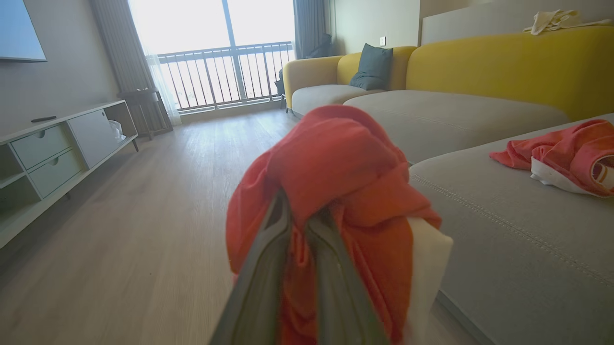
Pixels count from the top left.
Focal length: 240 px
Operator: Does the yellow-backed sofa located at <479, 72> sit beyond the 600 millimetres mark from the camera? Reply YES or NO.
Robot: YES
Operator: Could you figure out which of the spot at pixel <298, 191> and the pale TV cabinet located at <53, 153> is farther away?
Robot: the pale TV cabinet located at <53, 153>
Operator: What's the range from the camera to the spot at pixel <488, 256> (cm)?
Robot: 39.4 centimetres
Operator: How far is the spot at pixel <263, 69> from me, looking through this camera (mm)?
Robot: 3421 millimetres
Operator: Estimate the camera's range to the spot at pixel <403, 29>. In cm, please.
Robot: 195.4 centimetres
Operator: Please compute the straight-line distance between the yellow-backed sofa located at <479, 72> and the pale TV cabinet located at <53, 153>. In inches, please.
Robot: 90.1 inches
